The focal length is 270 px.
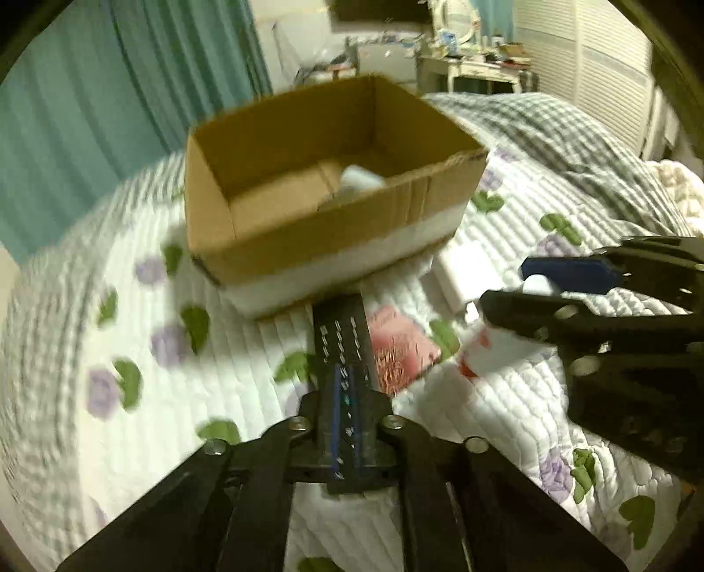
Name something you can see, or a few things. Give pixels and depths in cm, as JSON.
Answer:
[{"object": "black remote control", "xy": [343, 347], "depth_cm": 19.5}]

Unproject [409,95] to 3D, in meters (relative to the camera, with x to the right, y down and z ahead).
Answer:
(0.067, -0.206, 0.207)

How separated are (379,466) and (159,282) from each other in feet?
0.887

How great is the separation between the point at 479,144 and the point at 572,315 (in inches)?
6.38

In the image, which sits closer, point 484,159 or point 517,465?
point 517,465

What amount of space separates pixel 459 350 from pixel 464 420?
5.7cm

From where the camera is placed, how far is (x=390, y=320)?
21.5 cm

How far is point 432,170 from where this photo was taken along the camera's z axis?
0.497ft

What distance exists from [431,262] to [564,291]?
15.0 cm

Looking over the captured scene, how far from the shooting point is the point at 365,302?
23.6 cm

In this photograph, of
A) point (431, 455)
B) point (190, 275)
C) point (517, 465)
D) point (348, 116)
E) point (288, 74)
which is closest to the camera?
point (431, 455)

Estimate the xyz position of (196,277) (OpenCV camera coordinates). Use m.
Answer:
(-0.146, -0.024, 0.244)

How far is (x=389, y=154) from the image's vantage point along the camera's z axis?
0.995ft

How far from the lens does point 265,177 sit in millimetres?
302

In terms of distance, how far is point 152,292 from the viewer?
22.8 cm

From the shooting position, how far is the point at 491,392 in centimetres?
17.3

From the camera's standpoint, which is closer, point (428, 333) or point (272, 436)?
point (272, 436)

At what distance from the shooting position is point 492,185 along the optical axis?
25.4cm
